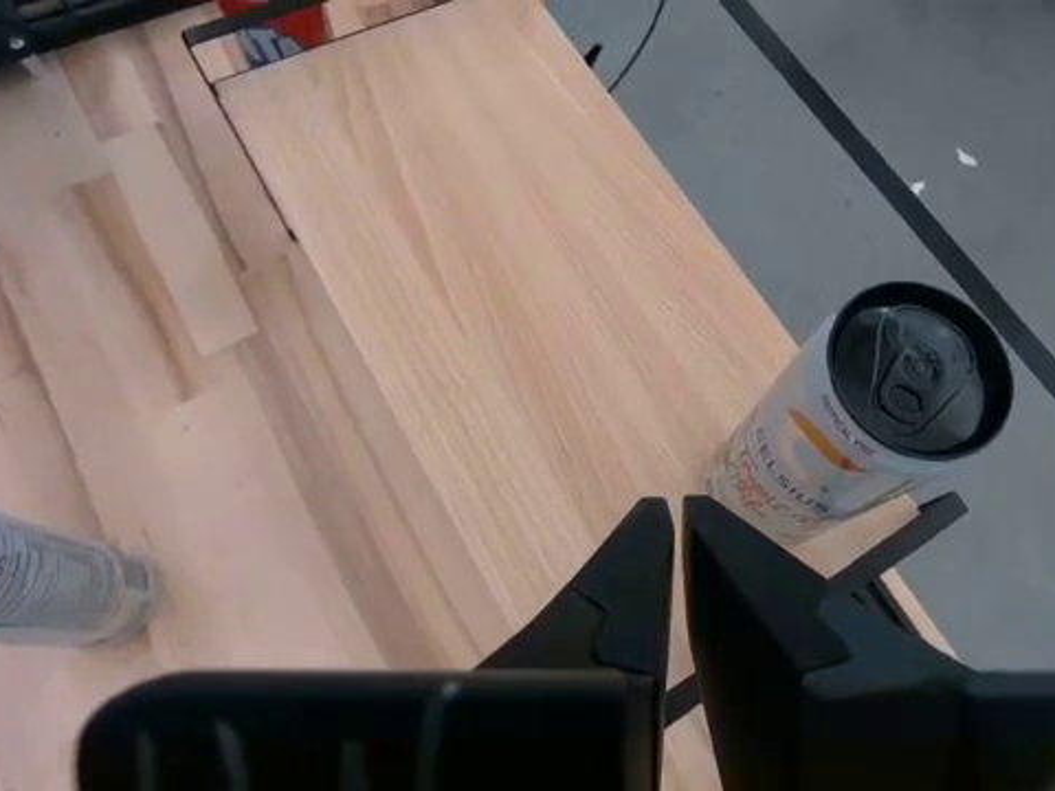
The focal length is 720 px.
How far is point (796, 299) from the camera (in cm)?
154.8
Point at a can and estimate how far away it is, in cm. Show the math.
Position in the image: (886, 403)
Edge pixels: (796, 356), (922, 482)
Size in pixels = √((922 − 796)² + (482 − 356)²) = 178 px
Real size ≈ 5.1 cm
Depth = focal length × real size / size in pixels = 720 × 5.1 / 178 = 20.6 cm
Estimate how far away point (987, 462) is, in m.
1.465
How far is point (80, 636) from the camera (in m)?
0.377
